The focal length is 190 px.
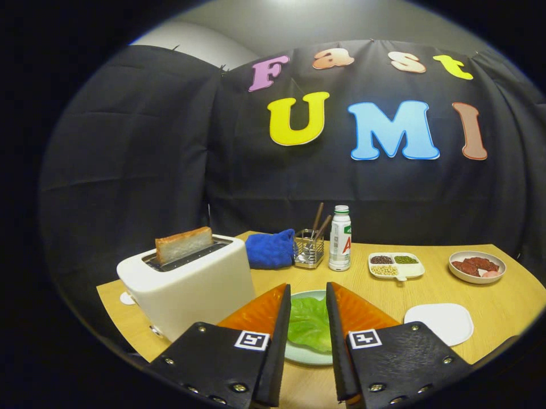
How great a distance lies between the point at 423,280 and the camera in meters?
0.320

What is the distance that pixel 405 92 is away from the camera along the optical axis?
49.6 centimetres

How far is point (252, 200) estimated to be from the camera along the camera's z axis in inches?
36.88

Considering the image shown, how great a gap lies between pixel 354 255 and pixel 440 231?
397mm

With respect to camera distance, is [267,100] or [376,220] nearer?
[376,220]

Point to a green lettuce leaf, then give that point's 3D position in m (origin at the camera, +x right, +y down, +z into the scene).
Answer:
(310,324), at (0.049, 0.223, 0.239)

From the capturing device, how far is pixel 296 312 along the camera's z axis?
0.278 meters

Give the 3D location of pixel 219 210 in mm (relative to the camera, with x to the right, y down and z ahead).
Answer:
(-317, 37, 1071)

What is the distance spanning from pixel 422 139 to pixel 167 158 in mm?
1198

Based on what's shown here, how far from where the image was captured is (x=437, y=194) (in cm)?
49.9

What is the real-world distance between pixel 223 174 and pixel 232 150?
0.159 meters

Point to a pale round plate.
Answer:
(305, 357)

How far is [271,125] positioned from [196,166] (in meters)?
0.518

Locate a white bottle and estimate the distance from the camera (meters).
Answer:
(340, 238), 0.456 meters

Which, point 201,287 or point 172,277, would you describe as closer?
point 172,277

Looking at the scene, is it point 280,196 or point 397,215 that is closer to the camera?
point 397,215

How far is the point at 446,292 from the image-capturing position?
237 mm

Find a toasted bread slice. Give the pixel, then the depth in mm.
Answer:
(184, 245), 261 mm

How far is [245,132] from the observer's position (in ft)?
3.001

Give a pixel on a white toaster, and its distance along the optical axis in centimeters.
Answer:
(191, 289), 19.7 centimeters

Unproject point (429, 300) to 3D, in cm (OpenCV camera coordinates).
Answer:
(32.3, 24.1, 23.8)

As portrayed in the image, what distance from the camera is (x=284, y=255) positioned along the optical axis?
508 mm

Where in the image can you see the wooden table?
(504, 307)
